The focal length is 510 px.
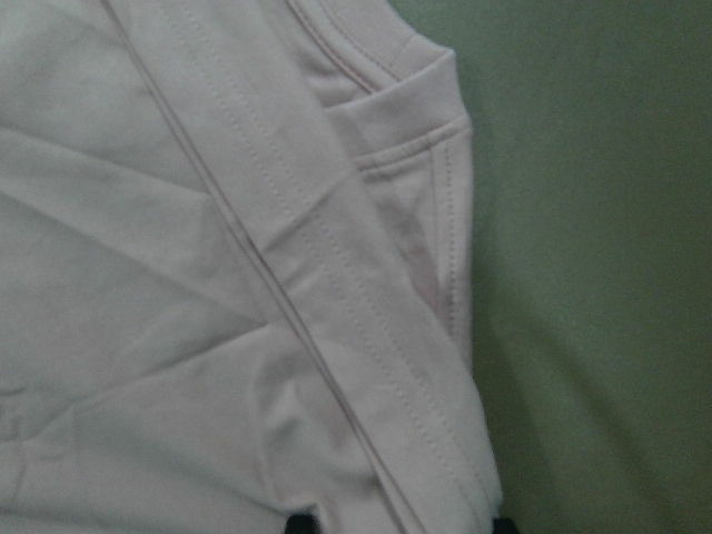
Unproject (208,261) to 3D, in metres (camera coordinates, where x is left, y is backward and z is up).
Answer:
(0.042, -0.147, 0.001)

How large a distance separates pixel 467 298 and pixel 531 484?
0.183 feet

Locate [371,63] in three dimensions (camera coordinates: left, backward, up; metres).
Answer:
(-0.004, -0.151, 0.059)

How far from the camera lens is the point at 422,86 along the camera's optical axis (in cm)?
14.9

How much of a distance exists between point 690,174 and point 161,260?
15.6cm

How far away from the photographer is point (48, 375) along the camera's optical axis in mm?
144

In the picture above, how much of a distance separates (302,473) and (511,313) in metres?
0.075

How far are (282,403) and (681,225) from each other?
12.7 cm

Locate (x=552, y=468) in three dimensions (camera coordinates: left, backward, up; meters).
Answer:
(-0.056, -0.147, -0.058)

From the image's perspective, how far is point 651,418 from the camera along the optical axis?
0.486 feet

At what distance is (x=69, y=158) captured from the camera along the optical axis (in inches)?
5.82

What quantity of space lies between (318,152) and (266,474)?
9.1 centimetres

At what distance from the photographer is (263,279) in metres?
0.147

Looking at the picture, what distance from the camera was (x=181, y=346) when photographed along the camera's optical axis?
0.476 ft

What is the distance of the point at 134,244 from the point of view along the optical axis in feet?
0.481

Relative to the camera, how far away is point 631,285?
150 mm

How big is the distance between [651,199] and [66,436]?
0.594 feet

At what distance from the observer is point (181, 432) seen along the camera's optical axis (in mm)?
144
